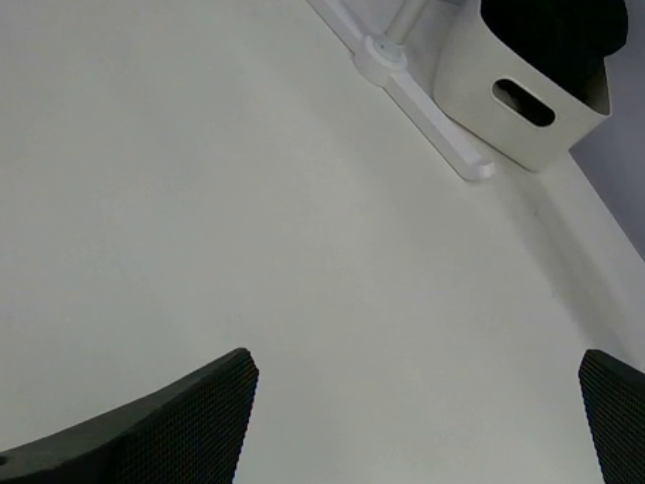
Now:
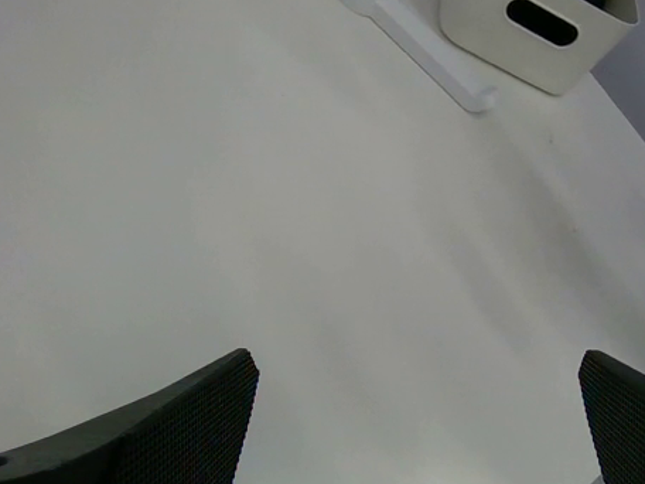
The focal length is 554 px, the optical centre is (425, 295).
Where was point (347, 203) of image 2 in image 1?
[349, 244]
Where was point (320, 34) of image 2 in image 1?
[338, 96]
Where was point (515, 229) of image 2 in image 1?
[499, 288]
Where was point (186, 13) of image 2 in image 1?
[222, 62]
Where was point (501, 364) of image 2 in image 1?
[479, 407]
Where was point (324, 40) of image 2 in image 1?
[341, 101]
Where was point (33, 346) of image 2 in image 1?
[49, 333]
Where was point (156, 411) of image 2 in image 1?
on the gripper
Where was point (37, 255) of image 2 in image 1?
[64, 252]
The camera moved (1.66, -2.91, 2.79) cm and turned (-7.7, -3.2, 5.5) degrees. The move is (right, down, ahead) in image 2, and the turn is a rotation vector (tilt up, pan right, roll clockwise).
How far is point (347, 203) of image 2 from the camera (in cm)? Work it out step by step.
Match in image 1: (349, 244)
Lens distortion: small
With the camera's turn undone = (349, 244) rotated by (7.7, 3.2, -5.5) degrees = (371, 174)
Disparity in y = 174 - 203 = -29 px
Pixels from centre = 174 - 295 = -121 px
Depth = (focal length * move down - pixels from centre * move ahead) / disparity = (554 * (-2.91) - (-121) * 2.79) / (-29) = (-1612.14 - (-337.59)) / (-29) = -1274.55 / (-29) = 43.9 cm
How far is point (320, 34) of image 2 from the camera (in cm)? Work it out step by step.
Match in image 1: (338, 96)
Lens distortion: small
With the camera's turn undone = (338, 96) rotated by (7.7, 3.2, -5.5) degrees = (342, 18)
Disparity in x = 342 - 320 = 22 px
Pixels from centre = 342 - 425 = -83 px
Depth = (focal length * move right - pixels from centre * move ahead) / disparity = (554 * 1.66 - (-83) * 2.79) / 22 = (919.64 - (-231.57)) / 22 = 1151.21 / 22 = 52.3 cm
